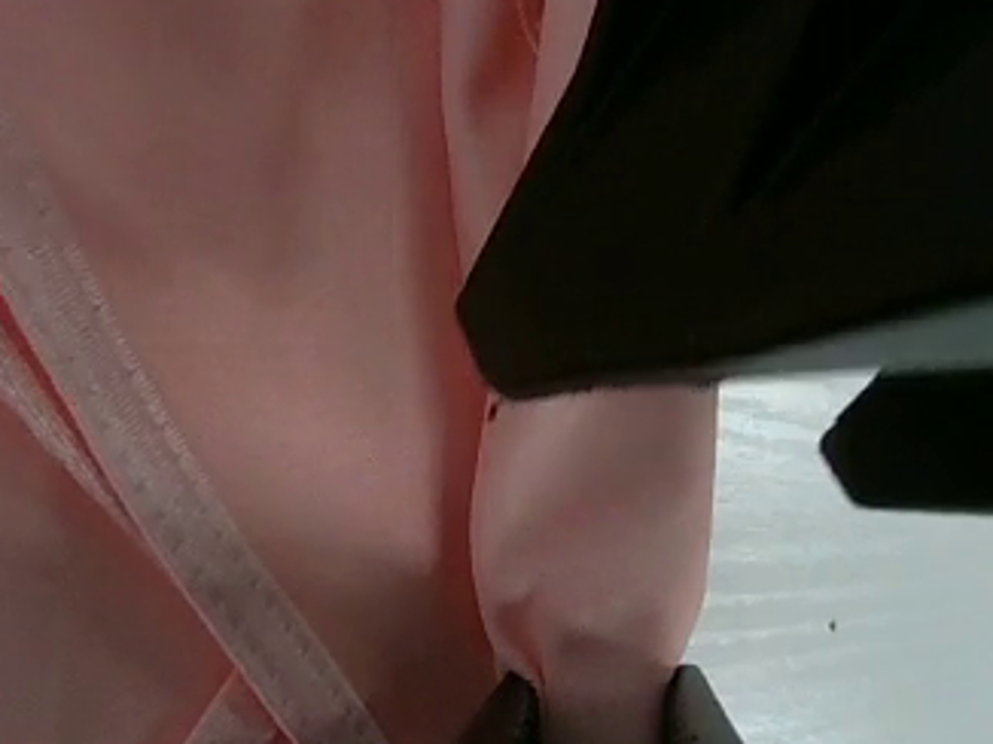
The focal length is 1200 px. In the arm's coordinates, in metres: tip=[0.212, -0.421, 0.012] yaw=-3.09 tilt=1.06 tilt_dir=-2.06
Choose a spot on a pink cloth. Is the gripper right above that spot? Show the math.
Pink cloth: pixel (83, 532)
Where the gripper would land: (591, 694)
Gap right in the image ≈ -0.060 m
Gap up in the image ≈ 0.021 m
Image right, in the arm's axes = (cos(yaw), sin(yaw)) = (cos(-3.09), sin(-3.09)) = (-0.999, -0.052)
Image up, in the arm's axes = (-sin(yaw), cos(yaw)) = (0.052, -0.999)
Move = gap right × image right + gap up × image up = -0.060 × (-0.999, -0.052) + 0.021 × (0.052, -0.999) = (0.061, -0.018) m
Goal = tip + move = (0.212, -0.421) + (0.061, -0.018) = (0.273, -0.439) m
Length of the move = √(0.061² + (-0.018)²) = 0.064 m
Lined up (within 0.02 m)? 0.064 ≥ 0.02, so no
